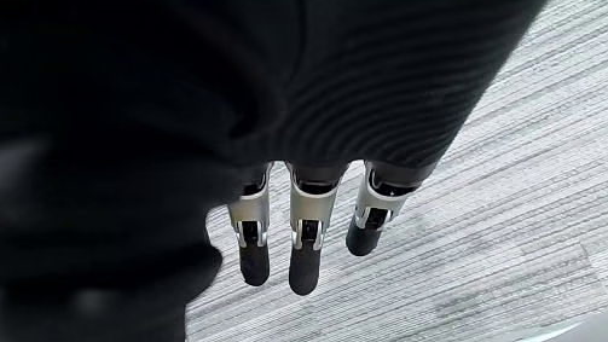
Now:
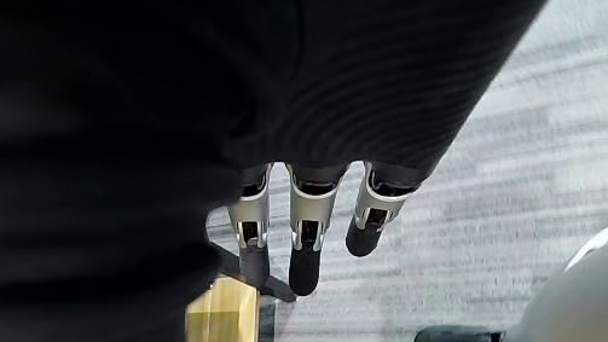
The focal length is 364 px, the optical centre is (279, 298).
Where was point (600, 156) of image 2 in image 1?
[450, 187]
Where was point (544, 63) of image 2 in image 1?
hidden
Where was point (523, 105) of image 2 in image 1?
hidden
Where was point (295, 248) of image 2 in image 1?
on the gripper
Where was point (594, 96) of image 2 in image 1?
hidden
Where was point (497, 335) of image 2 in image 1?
out of view
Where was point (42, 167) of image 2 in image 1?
on the gripper
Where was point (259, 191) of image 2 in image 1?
on the gripper
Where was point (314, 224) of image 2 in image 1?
on the gripper
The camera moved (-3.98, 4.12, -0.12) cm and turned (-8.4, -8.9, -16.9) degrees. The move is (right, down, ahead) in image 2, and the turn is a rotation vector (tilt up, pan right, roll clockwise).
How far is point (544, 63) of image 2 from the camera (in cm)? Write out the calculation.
In image 1: hidden, so can't triangulate
Estimated depth ≈ 52.3 cm
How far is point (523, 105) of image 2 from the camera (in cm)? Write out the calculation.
In image 1: hidden, so can't triangulate
Estimated depth ≈ 52.7 cm
